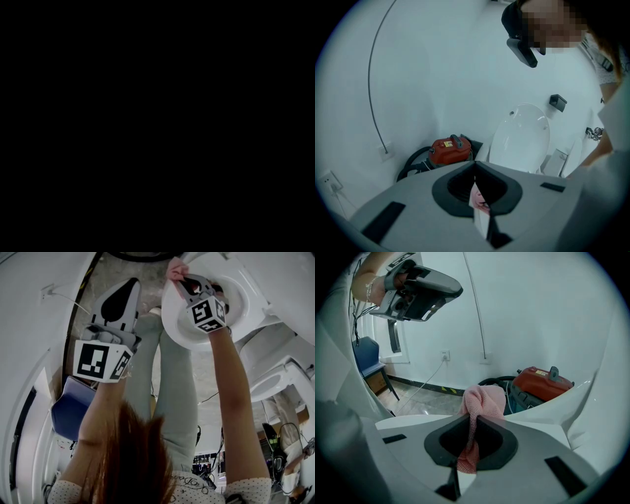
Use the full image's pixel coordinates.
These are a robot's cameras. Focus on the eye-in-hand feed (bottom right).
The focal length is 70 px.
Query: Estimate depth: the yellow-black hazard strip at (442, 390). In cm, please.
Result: Around 78.6 cm.
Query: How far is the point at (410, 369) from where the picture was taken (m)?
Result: The depth is 0.774 m.
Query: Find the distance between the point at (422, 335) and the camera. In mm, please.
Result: Roughly 567 mm from the viewpoint.
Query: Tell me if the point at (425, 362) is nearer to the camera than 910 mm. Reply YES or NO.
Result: YES.
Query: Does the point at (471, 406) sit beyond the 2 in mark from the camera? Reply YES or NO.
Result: YES.
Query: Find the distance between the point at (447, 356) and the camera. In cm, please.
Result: The depth is 61.3 cm.
